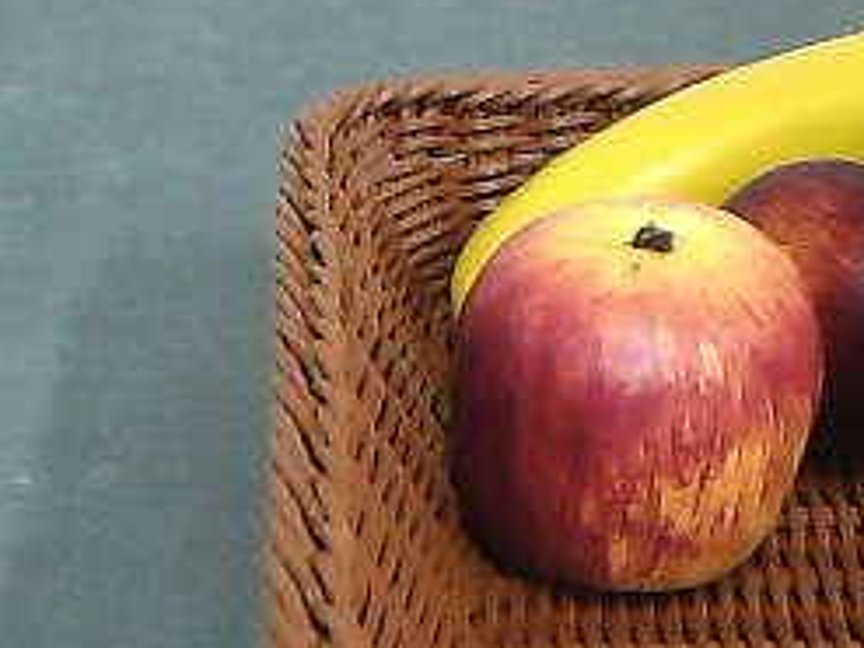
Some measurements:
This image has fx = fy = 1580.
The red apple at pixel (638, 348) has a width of 3 in.
